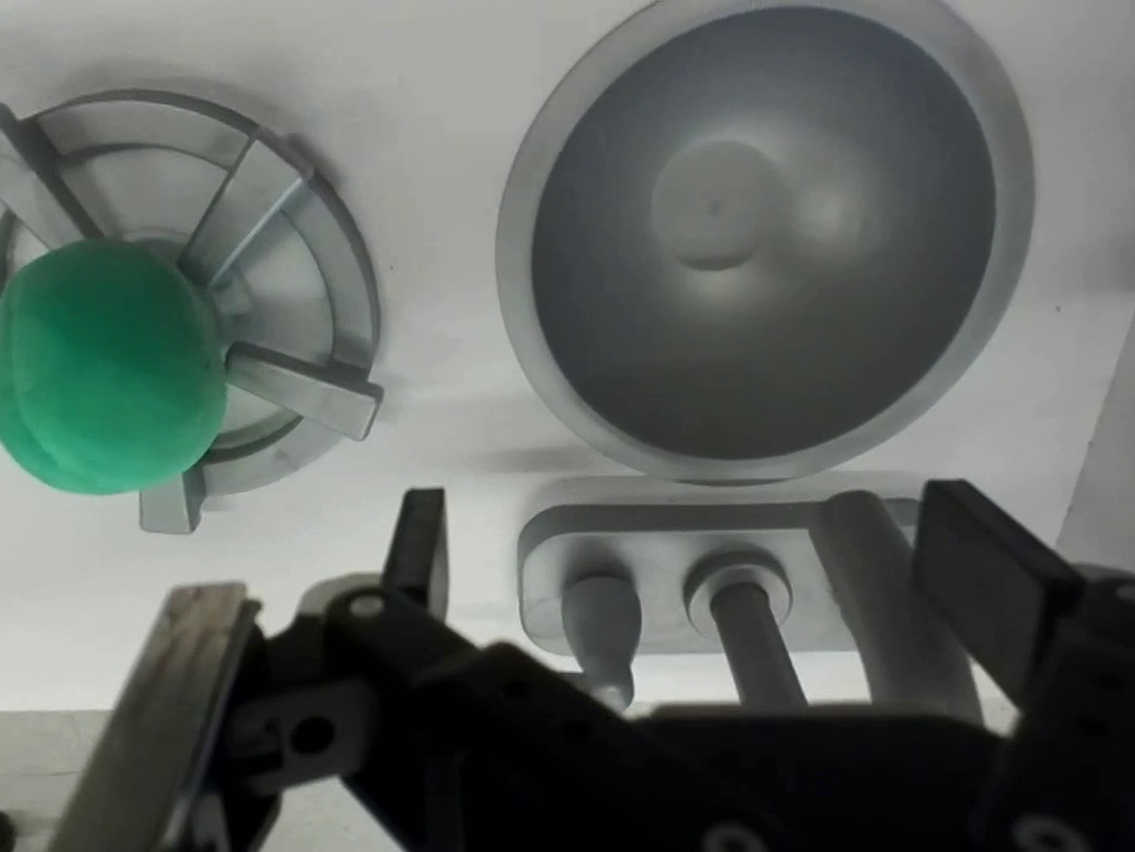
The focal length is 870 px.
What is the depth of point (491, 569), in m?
0.317
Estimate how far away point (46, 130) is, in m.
0.238
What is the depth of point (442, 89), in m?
0.238
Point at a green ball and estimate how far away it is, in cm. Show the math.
Pixel: (108, 370)
Edge pixels: (106, 240), (106, 494)
Size in the image = 494 - 240 = 254 px
Physical size: about 6.4 cm
Depth = focal length * physical size / size in the image = 870 * 6.4 / 254 = 21.9 cm
